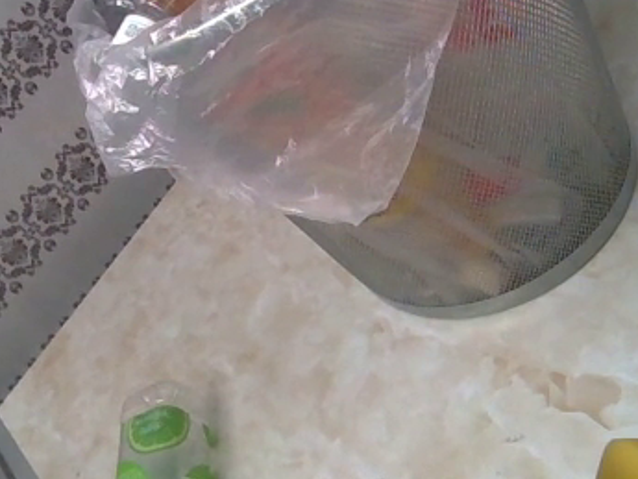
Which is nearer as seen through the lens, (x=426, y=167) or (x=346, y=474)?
(x=426, y=167)

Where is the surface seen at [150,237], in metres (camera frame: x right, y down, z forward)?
(-0.180, -0.002, 0.767)

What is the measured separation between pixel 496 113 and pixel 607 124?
0.383 ft

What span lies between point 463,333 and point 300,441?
13.1 centimetres

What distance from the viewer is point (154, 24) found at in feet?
1.01

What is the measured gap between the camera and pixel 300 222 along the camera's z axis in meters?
0.46

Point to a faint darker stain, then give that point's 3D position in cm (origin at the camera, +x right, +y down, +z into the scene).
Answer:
[574,389], at (14.0, 8.2, 42.5)

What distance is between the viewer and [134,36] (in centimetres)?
31.2

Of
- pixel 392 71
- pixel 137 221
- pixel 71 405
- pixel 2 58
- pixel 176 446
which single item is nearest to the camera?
pixel 392 71

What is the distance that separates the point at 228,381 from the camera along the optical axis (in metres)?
0.57

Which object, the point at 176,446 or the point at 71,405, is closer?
the point at 176,446

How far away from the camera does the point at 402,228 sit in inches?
16.32

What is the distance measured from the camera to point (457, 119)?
1.145 feet

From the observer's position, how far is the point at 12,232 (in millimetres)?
768

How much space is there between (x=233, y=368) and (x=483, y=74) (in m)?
0.33

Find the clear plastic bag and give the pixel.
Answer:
(272, 100)

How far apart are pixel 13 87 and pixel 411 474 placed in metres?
0.56

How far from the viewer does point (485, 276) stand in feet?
1.49

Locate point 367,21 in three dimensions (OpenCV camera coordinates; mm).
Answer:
(19, -88, 292)
